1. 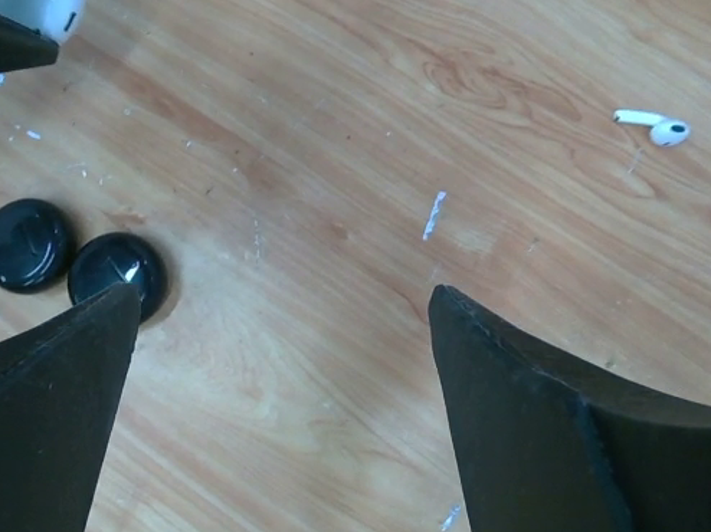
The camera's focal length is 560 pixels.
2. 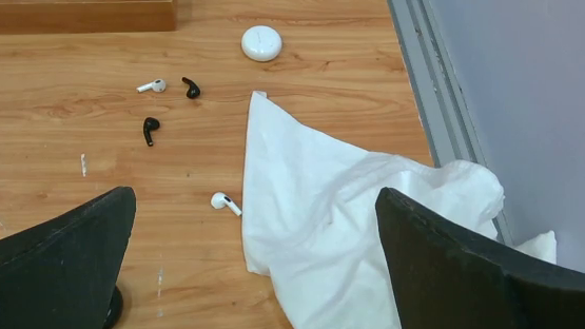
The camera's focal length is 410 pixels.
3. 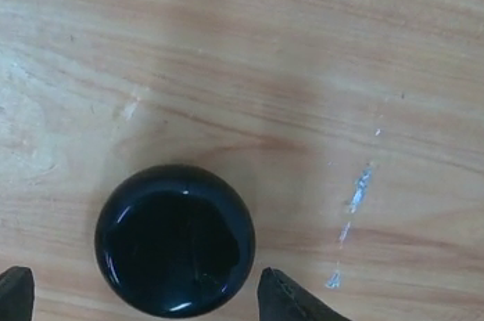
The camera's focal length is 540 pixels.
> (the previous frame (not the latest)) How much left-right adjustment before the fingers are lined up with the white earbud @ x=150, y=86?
Should be 13.3 centimetres left.
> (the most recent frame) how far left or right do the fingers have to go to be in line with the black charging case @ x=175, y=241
About 0.9 centimetres right.
